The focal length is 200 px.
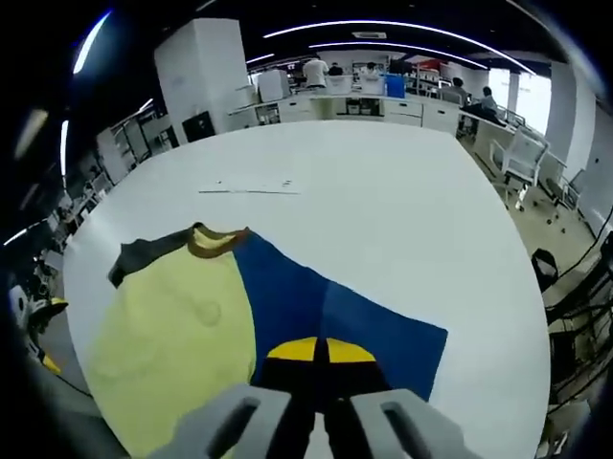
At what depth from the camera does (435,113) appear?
1.43 metres

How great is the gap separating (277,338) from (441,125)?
7.433 ft

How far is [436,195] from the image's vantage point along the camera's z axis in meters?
0.33

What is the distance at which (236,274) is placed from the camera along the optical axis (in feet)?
0.81

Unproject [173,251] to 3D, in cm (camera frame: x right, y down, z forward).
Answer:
(-25.7, 1.0, 29.8)

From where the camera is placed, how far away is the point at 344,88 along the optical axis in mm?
1603

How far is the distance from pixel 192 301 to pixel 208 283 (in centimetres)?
3.5

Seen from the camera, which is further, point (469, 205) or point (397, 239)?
point (469, 205)

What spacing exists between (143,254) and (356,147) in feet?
1.94

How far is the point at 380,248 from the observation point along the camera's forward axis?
0.854 ft

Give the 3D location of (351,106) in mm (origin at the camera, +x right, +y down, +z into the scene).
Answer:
(783, -3097, 3667)

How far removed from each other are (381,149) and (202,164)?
23.79 inches

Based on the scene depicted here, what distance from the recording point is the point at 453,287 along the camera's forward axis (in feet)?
0.67

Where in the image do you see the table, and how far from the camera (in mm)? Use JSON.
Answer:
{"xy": [383, 182], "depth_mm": 372}

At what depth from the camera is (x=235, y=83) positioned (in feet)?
6.77

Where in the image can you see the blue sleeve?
[326, 306]

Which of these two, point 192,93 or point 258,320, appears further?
point 192,93

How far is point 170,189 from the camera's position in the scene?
52.0 cm

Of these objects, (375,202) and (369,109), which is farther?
(369,109)
